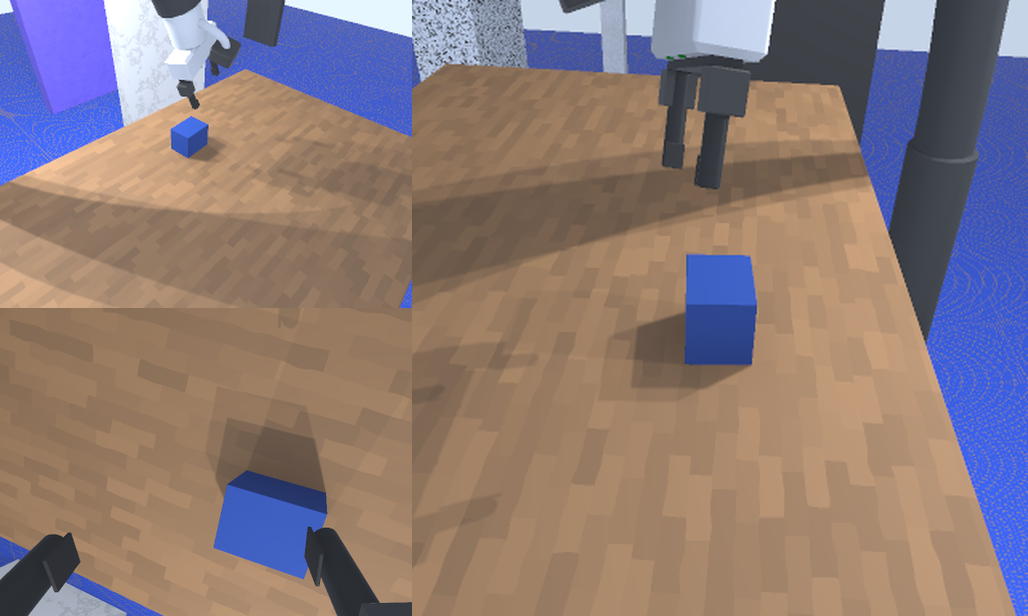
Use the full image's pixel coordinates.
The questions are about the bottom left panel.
Ignoring sideways offset, the block is ahead of the fingertips along the gripper's axis by 7.9 centimeters.
To line the gripper up with the block, it needs to move 4.3 centimeters to the right.
